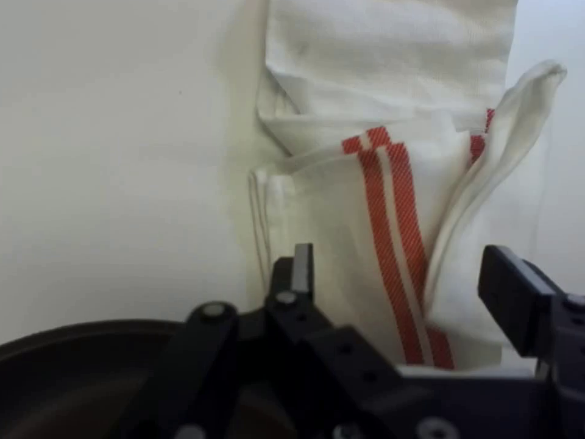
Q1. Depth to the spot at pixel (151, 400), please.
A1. ~3in.

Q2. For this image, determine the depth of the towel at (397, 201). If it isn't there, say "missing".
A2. ~9in.

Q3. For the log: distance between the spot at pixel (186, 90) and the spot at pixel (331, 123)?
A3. ~4in.

